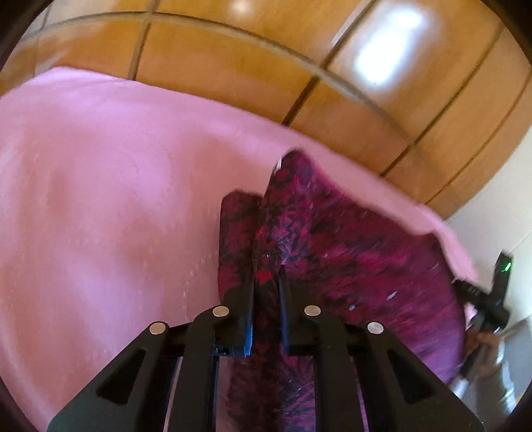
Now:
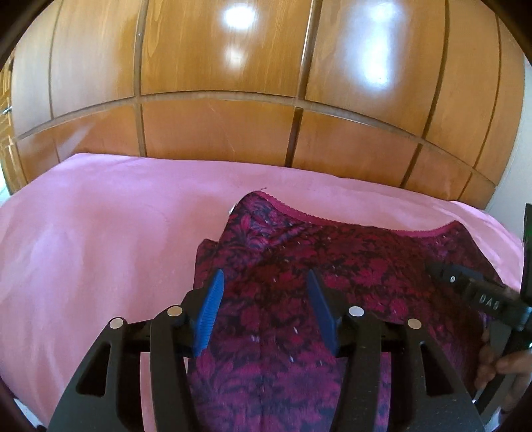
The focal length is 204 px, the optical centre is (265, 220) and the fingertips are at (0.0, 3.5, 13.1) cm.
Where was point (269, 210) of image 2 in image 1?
[312, 173]
